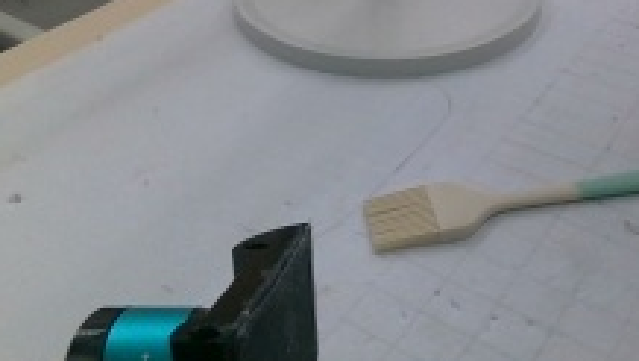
1. camera to point (x=7, y=306) distance pls
In inches, please. Roughly is fine.
Point (x=7, y=306) sits 11 inches from the camera.
2. Estimate the distance between the camera and point (x=227, y=139). In inches, please. Roughly is fine.
The distance from the camera to point (x=227, y=139) is 13 inches.
3. distance point (x=426, y=230) and point (x=227, y=139)
In inches, please. Roughly is fine.
The distance separating point (x=426, y=230) and point (x=227, y=139) is roughly 5 inches.
4. Who's closer to the camera, point (x=171, y=186) or point (x=382, y=239)?
Weighing point (x=171, y=186) against point (x=382, y=239) for camera distance, the nearer is point (x=382, y=239).
5. How far from the camera would you say point (x=309, y=1) is in inches? Roughly is fine.
From the lens, point (x=309, y=1) is about 17 inches away.
6. Based on this photo, what's the distance between point (x=171, y=186) and point (x=7, y=306) in inches? Roughly is fine.
The vector from point (x=171, y=186) to point (x=7, y=306) has a length of 3 inches.
7. how far is point (x=309, y=1) from point (x=68, y=151) in real life
In inches, please. Roughly is fine.
From point (x=68, y=151) to point (x=309, y=1) it is 7 inches.
